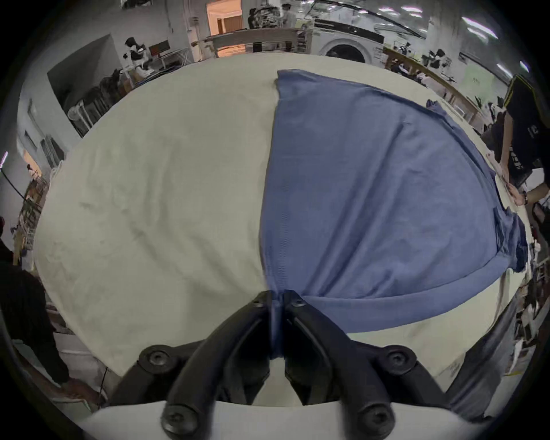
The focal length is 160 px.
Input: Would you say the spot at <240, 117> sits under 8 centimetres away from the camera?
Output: No.
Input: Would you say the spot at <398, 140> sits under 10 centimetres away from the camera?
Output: No.
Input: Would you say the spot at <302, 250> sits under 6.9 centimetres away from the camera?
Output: No.
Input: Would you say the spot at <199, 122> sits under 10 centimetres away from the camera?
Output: No.
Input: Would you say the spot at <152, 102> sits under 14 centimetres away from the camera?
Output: No.
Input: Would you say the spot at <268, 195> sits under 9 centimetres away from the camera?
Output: No.
